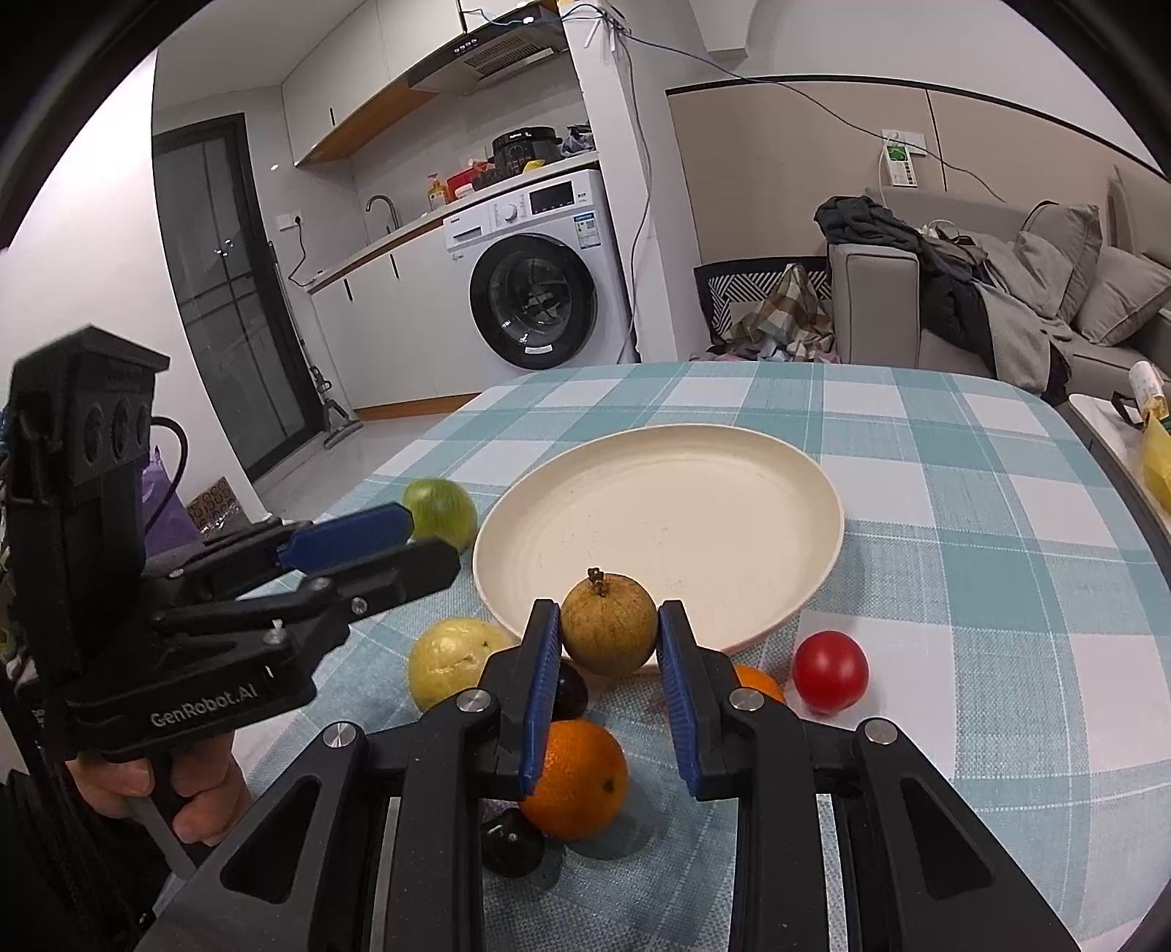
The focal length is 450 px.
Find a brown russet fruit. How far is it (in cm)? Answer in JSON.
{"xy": [608, 622], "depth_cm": 10.9}
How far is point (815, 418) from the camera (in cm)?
33.6
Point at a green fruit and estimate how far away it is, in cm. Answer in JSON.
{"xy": [439, 510], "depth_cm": 26.0}
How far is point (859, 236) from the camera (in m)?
0.811
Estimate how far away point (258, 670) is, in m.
0.078
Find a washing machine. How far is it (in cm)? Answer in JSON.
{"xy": [541, 285], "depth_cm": 146.2}
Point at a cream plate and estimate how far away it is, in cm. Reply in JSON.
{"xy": [731, 469], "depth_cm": 28.4}
